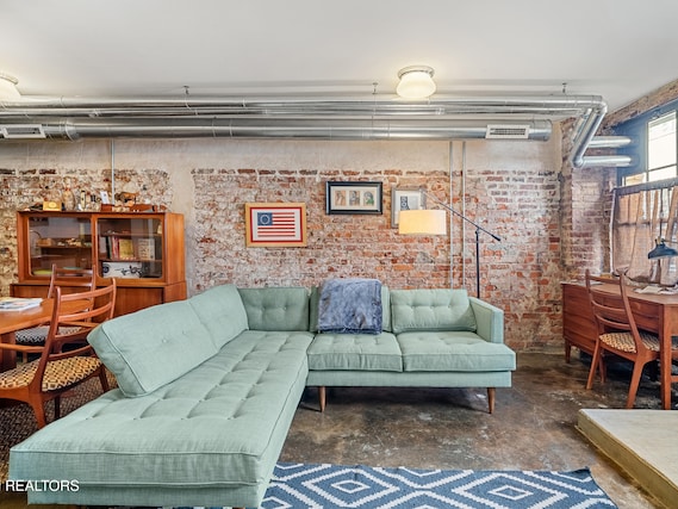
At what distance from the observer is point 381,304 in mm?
3399

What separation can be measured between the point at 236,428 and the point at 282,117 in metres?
2.79

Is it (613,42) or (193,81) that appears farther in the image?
(193,81)

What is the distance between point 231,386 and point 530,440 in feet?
5.97

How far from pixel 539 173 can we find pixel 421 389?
105 inches

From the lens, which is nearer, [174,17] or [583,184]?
[174,17]

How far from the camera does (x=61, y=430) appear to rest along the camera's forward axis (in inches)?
65.4

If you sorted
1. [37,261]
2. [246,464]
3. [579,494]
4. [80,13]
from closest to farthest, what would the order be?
1. [246,464]
2. [579,494]
3. [80,13]
4. [37,261]

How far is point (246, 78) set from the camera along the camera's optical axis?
3199mm

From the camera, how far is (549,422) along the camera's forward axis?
2.59 metres

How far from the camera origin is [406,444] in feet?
7.77

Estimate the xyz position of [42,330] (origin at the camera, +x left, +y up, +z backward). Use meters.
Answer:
(2.52, -0.65, -3.43)

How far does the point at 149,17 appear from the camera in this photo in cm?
235

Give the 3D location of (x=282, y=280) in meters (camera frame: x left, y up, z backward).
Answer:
(0.61, -0.29, -4.32)

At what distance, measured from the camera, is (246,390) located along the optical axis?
6.87 ft

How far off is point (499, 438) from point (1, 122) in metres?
4.94

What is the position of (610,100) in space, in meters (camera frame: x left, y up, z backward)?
(-2.55, 1.44, -3.59)

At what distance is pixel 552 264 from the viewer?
4.22 metres

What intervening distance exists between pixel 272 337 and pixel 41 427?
4.85ft

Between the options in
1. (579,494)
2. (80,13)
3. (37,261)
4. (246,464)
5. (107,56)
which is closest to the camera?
(246,464)

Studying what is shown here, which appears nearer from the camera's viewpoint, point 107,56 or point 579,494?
point 579,494

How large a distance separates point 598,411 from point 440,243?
2.18m

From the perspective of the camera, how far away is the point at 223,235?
171 inches
